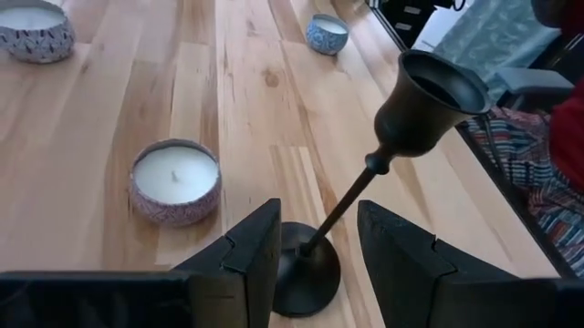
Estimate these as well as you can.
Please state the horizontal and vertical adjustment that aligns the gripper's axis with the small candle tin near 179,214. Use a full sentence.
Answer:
The gripper should go 8.7 centimetres to the left and 4.1 centimetres down.
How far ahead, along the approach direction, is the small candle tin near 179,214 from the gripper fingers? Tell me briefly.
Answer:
It's 7.7 centimetres.
